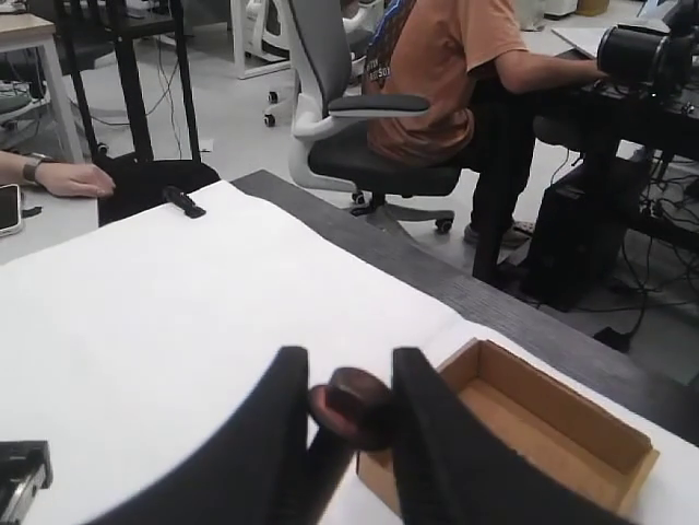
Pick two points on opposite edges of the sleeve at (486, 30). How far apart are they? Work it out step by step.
Real span: about 12.7 cm
Edges: (461, 36), (518, 24)
Span in pixels = sqrt((518 - 461)^2 + (36 - 24)^2) = 58 px
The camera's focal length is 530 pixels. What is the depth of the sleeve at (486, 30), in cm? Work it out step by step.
Distance from the camera = focal length * real span / span in pixels = 530 * 12.7 / 58 = 116.1 cm
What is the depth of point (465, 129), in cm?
151.5
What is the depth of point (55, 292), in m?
0.561
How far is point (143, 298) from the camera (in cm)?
55.8
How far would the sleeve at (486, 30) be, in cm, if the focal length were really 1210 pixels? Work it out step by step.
Distance from the camera = focal length * real span / span in pixels = 1210 * 12.7 / 58 = 264.9 cm
